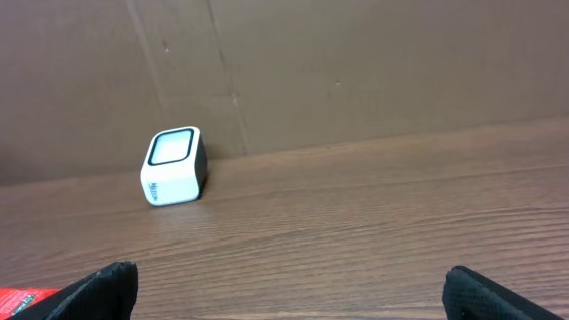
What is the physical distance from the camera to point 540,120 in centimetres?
55.3

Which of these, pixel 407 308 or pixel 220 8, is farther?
pixel 220 8

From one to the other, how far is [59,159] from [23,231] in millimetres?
225

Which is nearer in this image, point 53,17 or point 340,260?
point 340,260

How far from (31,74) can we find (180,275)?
21.57 inches

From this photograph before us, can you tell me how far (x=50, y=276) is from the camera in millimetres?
421

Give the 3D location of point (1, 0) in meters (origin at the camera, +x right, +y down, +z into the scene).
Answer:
(-0.502, -0.283, 0.584)

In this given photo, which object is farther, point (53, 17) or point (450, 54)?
point (53, 17)

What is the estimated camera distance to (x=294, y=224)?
0.423 m

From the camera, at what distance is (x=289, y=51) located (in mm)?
561

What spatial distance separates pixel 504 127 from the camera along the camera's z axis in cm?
55.5

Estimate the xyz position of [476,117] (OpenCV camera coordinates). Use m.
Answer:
(0.340, -0.076, 0.570)

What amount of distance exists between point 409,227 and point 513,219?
11.1 cm

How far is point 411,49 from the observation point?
0.535 metres

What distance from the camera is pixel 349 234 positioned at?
0.384m

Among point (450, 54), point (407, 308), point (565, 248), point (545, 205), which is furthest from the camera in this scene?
point (450, 54)

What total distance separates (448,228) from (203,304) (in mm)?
277

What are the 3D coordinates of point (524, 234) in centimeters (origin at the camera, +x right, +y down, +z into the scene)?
(24.9, 7.8, 33.1)

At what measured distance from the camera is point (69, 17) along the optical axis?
0.583 metres

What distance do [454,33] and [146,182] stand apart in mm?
544

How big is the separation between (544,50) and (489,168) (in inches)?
9.17

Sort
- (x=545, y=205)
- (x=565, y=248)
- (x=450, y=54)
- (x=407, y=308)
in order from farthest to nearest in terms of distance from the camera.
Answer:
(x=450, y=54), (x=545, y=205), (x=565, y=248), (x=407, y=308)

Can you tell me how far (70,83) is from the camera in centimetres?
63.8
